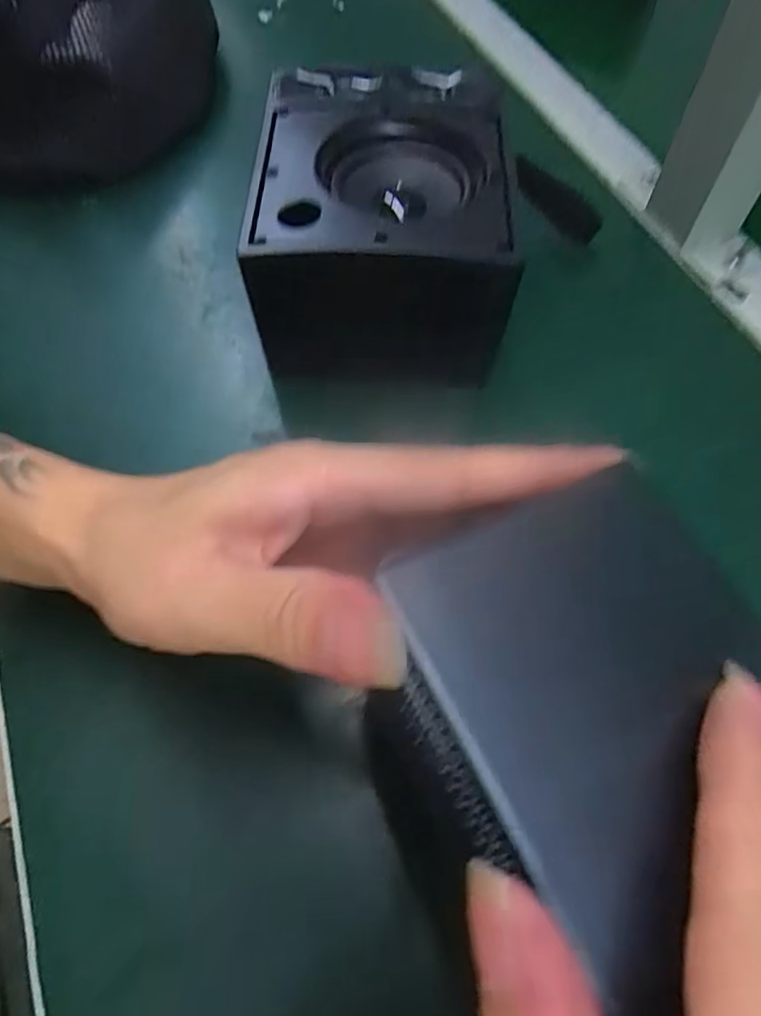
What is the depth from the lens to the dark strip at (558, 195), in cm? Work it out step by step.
Opposite edges: (515, 157), (595, 237)
True size across the view ≈ 6.1 cm
Size in pixels = sqrt((595 - 515)^2 + (237 - 157)^2) = 113 px
Focal length ≈ 620 px
Depth = focal length * true size / size in pixels = 620 * 6.1 / 113 = 33.5 cm
